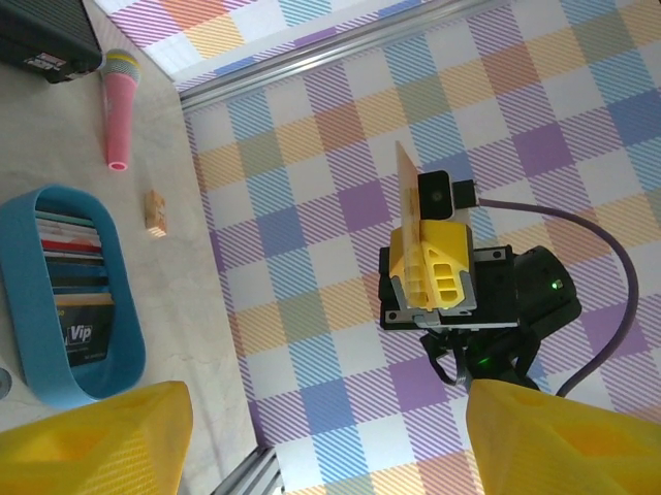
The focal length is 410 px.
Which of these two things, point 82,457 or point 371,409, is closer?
point 82,457

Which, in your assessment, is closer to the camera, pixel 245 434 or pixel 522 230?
pixel 245 434

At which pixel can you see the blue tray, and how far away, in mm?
(119,309), 400 mm

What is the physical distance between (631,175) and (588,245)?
5.96 inches

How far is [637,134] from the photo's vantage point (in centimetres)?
73.9

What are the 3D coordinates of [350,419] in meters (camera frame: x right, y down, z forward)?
(0.048, 0.318, 0.755)

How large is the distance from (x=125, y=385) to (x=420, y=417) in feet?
1.789

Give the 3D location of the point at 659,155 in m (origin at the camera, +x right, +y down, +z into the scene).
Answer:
(0.607, -0.170, 0.728)

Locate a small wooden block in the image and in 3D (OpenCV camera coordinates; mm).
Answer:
(155,215), at (-235, -47, 562)

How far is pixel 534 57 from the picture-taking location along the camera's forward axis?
0.790 metres

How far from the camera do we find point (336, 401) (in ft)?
2.503

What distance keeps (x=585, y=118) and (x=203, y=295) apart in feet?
2.522

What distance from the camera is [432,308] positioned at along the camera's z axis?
0.897ft

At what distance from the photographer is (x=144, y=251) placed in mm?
531

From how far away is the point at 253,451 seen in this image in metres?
0.704

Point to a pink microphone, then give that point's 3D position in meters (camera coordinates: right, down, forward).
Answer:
[117,108], at (-0.269, -0.182, 0.522)

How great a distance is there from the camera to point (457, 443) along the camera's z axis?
72.2 cm

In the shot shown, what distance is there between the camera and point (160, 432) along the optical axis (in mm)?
77

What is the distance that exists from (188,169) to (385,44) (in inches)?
18.91

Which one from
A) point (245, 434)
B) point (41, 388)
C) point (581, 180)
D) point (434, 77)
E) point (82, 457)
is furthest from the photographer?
point (434, 77)
